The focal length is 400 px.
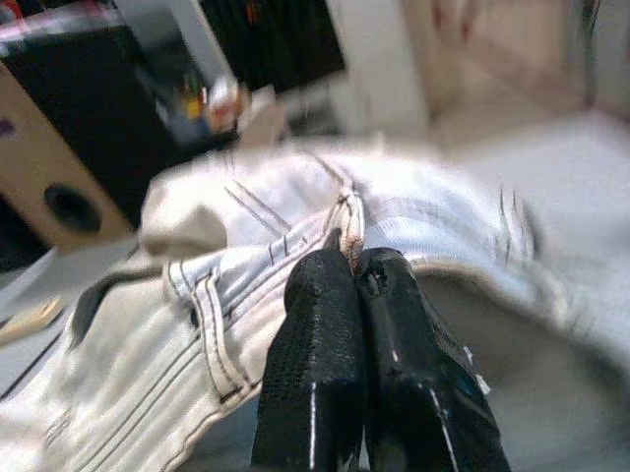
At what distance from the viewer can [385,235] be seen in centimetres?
11.6

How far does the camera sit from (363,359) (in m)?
0.062

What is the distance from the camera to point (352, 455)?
0.198 feet

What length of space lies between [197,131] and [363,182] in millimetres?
954

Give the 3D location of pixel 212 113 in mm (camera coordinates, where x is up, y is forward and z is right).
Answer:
(316, 1030, -274)

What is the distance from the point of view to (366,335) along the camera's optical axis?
0.067m

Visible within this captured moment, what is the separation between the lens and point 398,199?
0.127 meters

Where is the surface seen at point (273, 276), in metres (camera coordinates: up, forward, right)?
(-0.012, 0.125, -0.014)

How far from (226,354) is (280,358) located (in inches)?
2.30

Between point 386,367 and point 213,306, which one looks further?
point 213,306

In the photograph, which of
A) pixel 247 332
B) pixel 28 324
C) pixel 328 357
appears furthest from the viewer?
pixel 28 324

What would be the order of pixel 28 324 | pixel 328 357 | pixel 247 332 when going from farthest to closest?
pixel 28 324 → pixel 247 332 → pixel 328 357

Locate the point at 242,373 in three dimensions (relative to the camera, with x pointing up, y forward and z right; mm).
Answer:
(-37, 110, -21)

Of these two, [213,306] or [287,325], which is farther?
[213,306]

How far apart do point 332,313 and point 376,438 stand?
0.020m

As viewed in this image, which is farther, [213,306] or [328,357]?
[213,306]

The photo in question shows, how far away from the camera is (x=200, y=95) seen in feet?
3.329

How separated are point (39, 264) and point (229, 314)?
0.896 metres

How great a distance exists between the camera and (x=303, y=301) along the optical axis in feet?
0.228

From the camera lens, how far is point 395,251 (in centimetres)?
8.9

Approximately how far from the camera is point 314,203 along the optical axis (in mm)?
140
